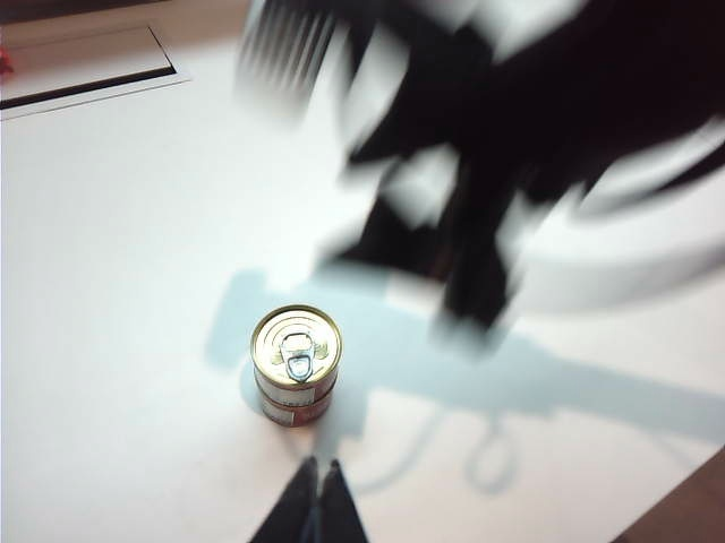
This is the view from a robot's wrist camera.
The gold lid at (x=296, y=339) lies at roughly 318 millimetres from the camera.
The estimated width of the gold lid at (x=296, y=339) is 54 millimetres.
